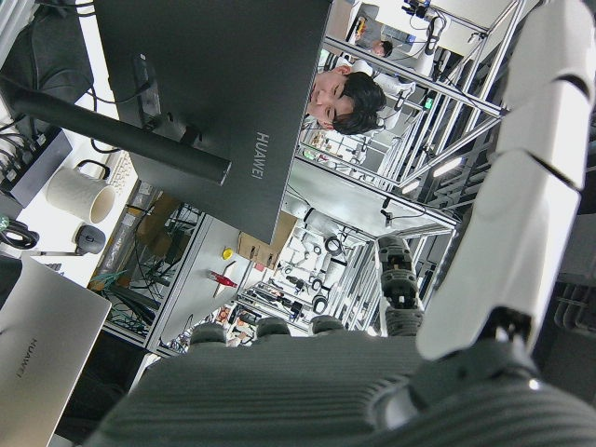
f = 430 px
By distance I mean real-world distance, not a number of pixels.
range the spot at (155, 43) to the spot at (9, 255) ... 44.1cm
viewer distance to the spot at (155, 43) ... 58.1cm
nearer the camera, the spot at (44, 232) or the spot at (160, 139) ... The spot at (160, 139)
the spot at (266, 207) z-depth ... 78.3cm
the spot at (54, 80) z distance from camera ... 68.9cm
the spot at (9, 255) z distance from camera ... 72.5cm
the spot at (142, 348) range from camera ... 209.4cm
the spot at (44, 232) ↔ the spot at (160, 139) distance ... 39.7cm
